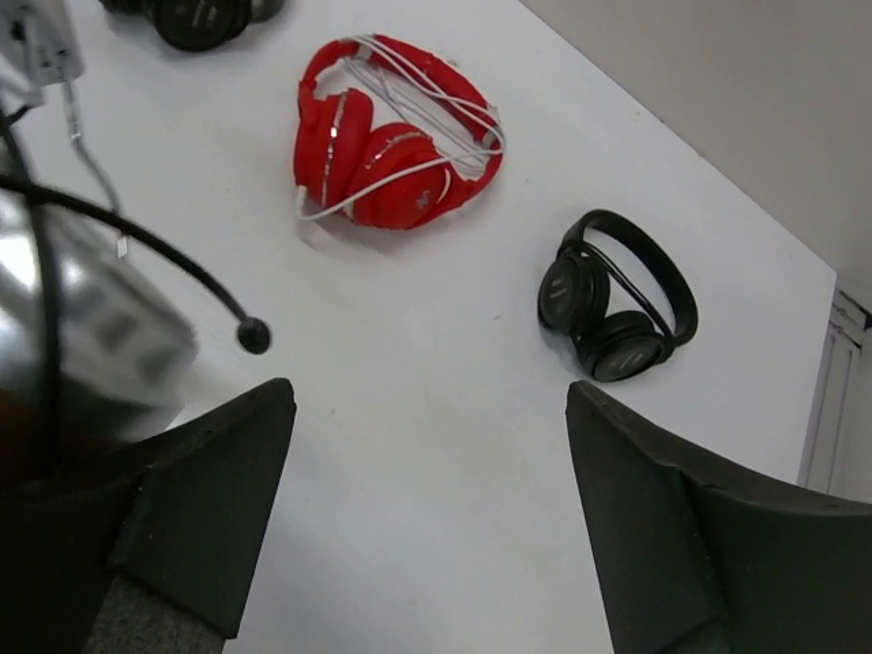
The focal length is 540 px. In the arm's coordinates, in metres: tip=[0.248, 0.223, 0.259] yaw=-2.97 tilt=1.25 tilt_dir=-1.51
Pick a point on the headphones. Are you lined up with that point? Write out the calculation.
Headphones: at (619, 346)
Going straight down, the gripper lands at: (319, 470)
Offset right in the image ≈ 0.222 m
Offset up in the image ≈ 0.102 m
Image right, in the arm's axes = (cos(yaw), sin(yaw)) = (cos(-2.97), sin(-2.97)) = (-0.985, -0.171)
Image up, in the arm's axes = (-sin(yaw), cos(yaw)) = (0.171, -0.985)
Move = offset right × image right + offset up × image up = 0.222 × (-0.985, -0.171) + 0.102 × (0.171, -0.985) = (-0.201, -0.138) m
New position = tip + move = (0.248, 0.223) + (-0.201, -0.138) = (0.047, 0.085) m
Distance to move = √((-0.201)² + (-0.138)²) = 0.244 m
Lined up (within 0.02 m)? 0.244 ≥ 0.02, so no
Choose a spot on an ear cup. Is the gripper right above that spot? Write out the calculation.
Ear cup: at (334, 136)
Going straight down, the gripper lands at: (319, 470)
Offset right in the image ≈ -0.019 m (measured parallel to the ground, though from here the point appears right of the landing spot)
Offset up in the image ≈ 0.216 m
Image right, in the arm's axes = (cos(yaw), sin(yaw)) = (cos(-2.97), sin(-2.97)) = (-0.985, -0.171)
Image up, in the arm's axes = (-sin(yaw), cos(yaw)) = (0.171, -0.985)
Move = offset right × image right + offset up × image up = -0.019 × (-0.985, -0.171) + 0.216 × (0.171, -0.985) = (0.056, -0.210) m
New position = tip + move = (0.248, 0.223) + (0.056, -0.210) = (0.304, 0.013) m
Distance to move = √(0.056² + (-0.210)²) = 0.217 m
Lined up (within 0.02 m)? 0.217 ≥ 0.02, so no
